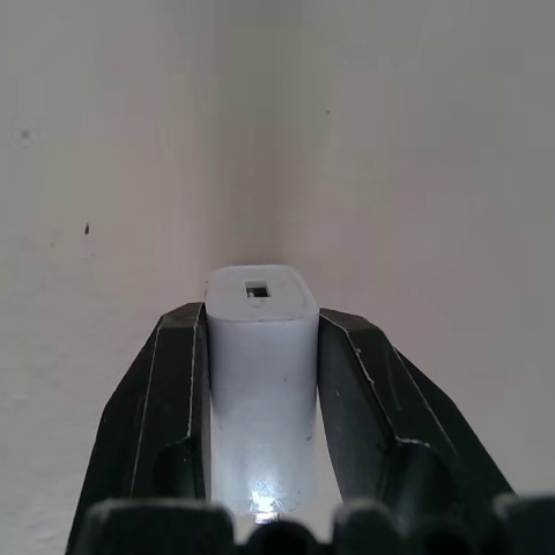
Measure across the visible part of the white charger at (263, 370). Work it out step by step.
Real size ≈ 5.5 cm
Edges: (260, 265), (268, 511)
Size in the image = √((268 - 260)² + (511 - 265)²) = 246 px
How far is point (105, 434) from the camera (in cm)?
6.3
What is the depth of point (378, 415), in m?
0.07
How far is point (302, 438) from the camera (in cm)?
9.8
